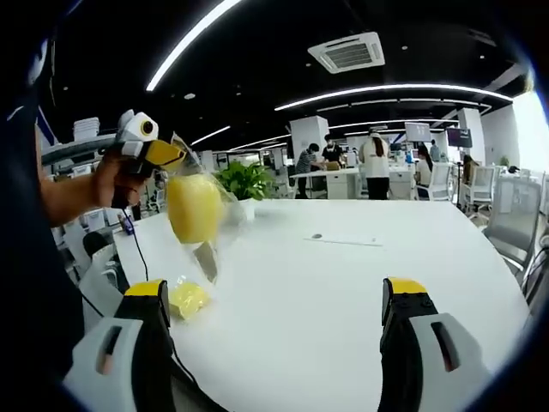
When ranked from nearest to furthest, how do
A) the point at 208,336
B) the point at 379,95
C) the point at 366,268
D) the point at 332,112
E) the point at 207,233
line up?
1. the point at 207,233
2. the point at 208,336
3. the point at 366,268
4. the point at 379,95
5. the point at 332,112

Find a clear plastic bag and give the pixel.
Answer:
(199,226)

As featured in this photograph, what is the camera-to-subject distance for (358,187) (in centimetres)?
321.5

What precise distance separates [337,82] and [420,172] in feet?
7.995

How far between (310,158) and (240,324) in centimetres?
396.3

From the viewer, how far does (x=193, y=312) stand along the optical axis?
0.318 m

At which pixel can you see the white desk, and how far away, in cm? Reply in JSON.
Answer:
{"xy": [344, 292], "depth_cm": 34.0}

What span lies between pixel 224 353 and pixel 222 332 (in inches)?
2.06

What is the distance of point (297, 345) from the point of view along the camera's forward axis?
0.750ft

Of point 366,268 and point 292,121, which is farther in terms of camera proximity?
point 292,121

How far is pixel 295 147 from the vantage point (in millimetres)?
5479

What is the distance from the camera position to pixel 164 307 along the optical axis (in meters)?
0.076

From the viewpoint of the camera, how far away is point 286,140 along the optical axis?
564.4 centimetres

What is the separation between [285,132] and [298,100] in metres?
1.817

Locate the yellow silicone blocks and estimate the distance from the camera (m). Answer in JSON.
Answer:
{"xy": [194, 207], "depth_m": 0.159}

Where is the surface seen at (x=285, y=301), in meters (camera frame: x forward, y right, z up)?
(0.347, 0.020, -0.212)

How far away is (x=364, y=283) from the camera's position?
35.0cm

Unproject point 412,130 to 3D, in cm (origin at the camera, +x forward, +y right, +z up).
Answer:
(223.1, 230.7, 122.0)

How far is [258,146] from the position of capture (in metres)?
5.657

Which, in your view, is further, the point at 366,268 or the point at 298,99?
the point at 298,99
